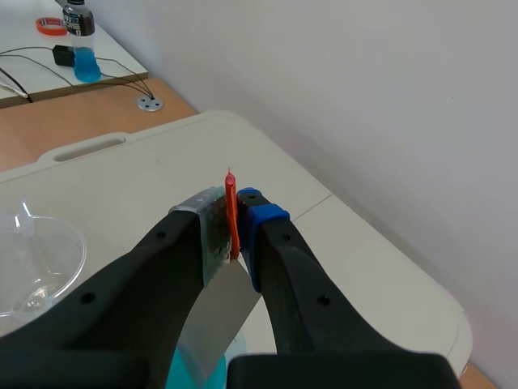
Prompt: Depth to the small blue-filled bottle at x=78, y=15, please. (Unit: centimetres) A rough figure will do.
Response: 77 centimetres

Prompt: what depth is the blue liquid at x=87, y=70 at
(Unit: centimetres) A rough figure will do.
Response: 89 centimetres

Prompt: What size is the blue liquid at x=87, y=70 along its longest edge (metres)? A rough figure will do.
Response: 0.09 metres

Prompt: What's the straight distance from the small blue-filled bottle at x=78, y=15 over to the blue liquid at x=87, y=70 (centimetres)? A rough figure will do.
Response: 16 centimetres

